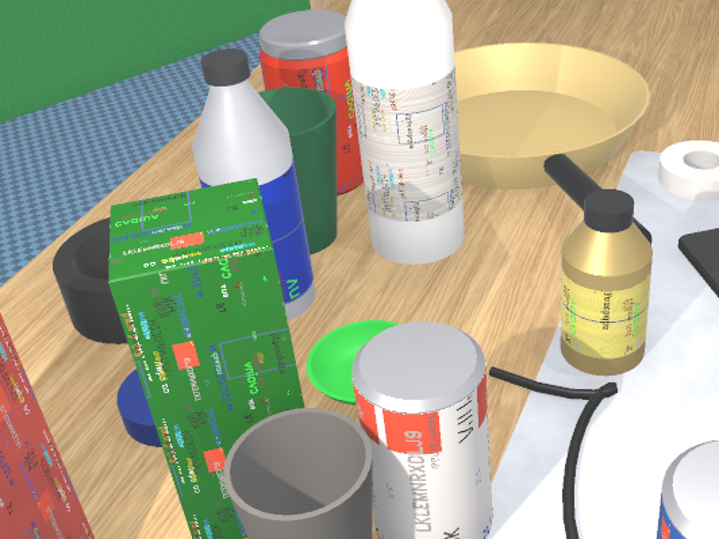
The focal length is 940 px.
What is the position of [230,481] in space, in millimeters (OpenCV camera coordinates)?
(-59, 97, 439)

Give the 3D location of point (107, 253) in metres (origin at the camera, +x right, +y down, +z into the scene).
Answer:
(-0.196, -0.013, 0.750)

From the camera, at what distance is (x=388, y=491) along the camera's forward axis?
1.578 ft

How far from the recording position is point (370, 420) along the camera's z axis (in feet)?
1.501

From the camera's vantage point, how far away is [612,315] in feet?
1.909

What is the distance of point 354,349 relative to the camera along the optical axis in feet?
2.146

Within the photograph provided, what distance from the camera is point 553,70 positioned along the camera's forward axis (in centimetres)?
94.5

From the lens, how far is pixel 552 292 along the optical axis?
69.0 cm

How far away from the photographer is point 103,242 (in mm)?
743

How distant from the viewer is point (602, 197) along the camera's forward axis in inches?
22.45

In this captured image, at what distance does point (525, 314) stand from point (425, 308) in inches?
2.88

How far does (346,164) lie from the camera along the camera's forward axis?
815 mm

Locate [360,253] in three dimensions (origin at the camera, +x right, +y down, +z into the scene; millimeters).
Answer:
(1, -13, 759)
